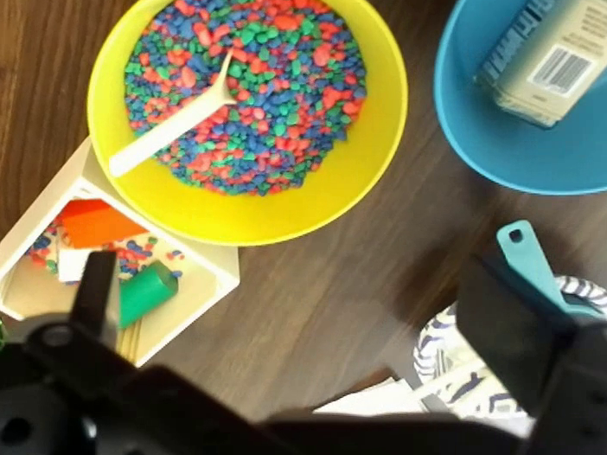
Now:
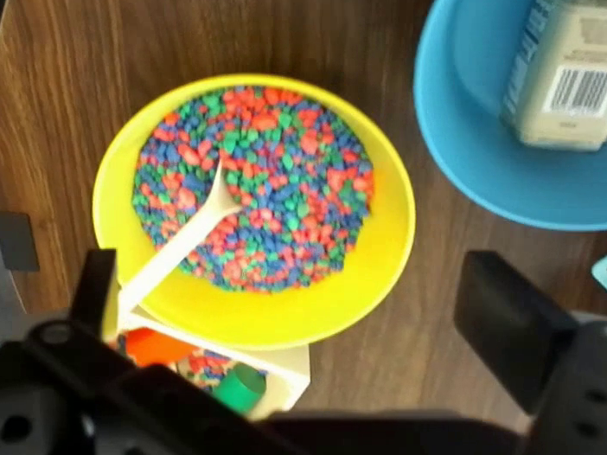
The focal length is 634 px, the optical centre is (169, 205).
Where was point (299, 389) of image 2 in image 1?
[225, 290]
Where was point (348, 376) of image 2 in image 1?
[251, 293]
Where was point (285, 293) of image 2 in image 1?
[239, 197]
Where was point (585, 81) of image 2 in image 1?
[568, 63]
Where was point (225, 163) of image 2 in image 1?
[235, 54]
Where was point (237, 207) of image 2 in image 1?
[233, 100]
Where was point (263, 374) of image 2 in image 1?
[177, 275]
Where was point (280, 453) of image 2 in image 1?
on the gripper
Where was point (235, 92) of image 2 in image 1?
out of view
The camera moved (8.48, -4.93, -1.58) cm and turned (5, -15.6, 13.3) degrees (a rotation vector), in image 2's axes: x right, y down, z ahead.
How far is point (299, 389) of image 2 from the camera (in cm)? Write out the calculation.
In image 1: (225, 290)
Lens distortion: small
With the camera's turn undone = (225, 290) rotated by (-5, 15.6, -13.3) degrees = (436, 317)
Disparity in x = 436 - 299 = 137 px
Pixels from centre = 436 - 169 = 267 px
Depth = (focal length * move right - pixels from centre * move ahead) / disparity = (634 * 8.48 - 267 * (-1.58)) / 137 = (5376.32 - (-421.86)) / 137 = 5798.18 / 137 = 42.3 cm
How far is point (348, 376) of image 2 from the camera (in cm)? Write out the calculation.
In image 1: (251, 293)
Lens distortion: small
With the camera's turn undone = (251, 293) rotated by (-5, 15.6, -13.3) degrees = (467, 315)
Disparity in x = 467 - 348 = 119 px
Pixels from centre = 467 - 169 = 298 px
Depth = (focal length * move right - pixels from centre * move ahead) / disparity = (634 * 8.48 - 298 * (-1.58)) / 119 = (5376.32 - (-470.84)) / 119 = 5847.16 / 119 = 49.1 cm
